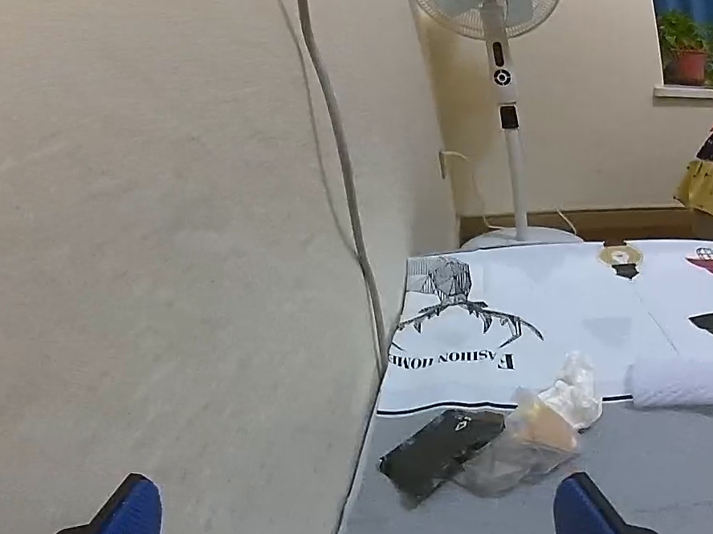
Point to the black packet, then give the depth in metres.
(440, 445), 0.356 m
